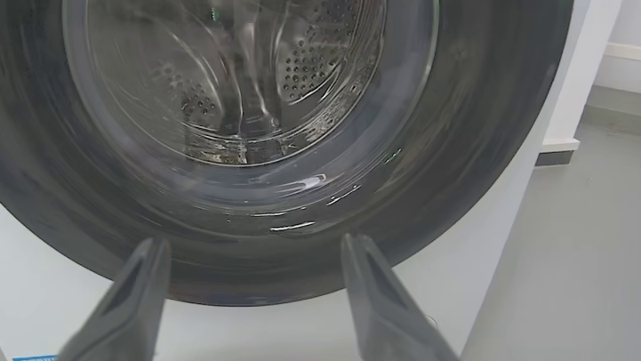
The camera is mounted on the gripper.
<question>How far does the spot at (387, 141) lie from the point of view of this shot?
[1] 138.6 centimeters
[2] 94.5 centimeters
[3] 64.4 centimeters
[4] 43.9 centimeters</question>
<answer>[4] 43.9 centimeters</answer>
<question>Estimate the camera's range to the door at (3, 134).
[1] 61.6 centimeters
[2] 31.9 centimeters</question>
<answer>[2] 31.9 centimeters</answer>
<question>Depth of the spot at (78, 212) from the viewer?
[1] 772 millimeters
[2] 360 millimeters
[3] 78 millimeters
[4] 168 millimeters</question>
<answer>[2] 360 millimeters</answer>
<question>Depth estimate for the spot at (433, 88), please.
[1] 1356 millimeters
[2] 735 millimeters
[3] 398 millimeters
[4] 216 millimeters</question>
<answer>[3] 398 millimeters</answer>
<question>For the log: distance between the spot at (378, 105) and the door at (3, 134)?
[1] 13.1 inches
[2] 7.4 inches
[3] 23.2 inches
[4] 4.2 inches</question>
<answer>[1] 13.1 inches</answer>
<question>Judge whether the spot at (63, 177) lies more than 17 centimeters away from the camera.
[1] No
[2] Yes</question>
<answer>[2] Yes</answer>
